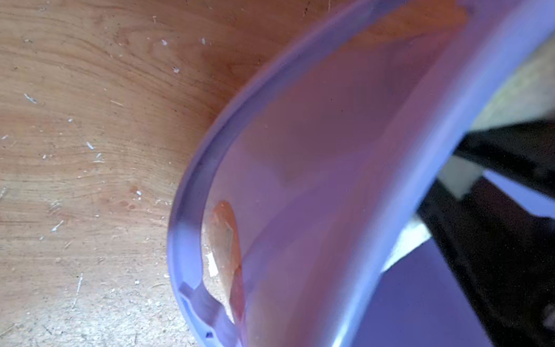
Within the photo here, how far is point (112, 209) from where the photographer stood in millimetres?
249

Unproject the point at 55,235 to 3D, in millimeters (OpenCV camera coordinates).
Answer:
(-144, 38, 236)

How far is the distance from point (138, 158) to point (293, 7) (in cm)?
16.4

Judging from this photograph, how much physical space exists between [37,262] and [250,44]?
0.204m

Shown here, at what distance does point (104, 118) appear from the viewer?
0.241m

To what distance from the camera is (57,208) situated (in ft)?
0.768

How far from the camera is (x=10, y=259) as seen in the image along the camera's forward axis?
22.6 centimetres

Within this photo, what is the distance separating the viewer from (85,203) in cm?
24.1

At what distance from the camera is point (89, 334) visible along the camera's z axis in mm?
251

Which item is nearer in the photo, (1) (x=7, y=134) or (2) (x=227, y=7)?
(1) (x=7, y=134)

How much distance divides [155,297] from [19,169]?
12.0 centimetres

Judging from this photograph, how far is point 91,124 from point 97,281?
4.01 inches

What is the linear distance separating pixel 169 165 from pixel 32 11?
115 millimetres

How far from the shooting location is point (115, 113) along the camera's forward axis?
0.799 ft

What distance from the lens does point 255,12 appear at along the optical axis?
279 millimetres

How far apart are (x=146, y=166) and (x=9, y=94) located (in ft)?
0.279

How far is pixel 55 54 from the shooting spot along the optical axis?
225 millimetres

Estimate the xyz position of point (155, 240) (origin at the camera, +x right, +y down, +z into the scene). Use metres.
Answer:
(-0.089, 0.047, 0.264)

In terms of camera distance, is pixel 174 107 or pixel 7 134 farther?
pixel 174 107

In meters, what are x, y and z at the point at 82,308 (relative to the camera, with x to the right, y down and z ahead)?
(-0.135, 0.088, 0.247)
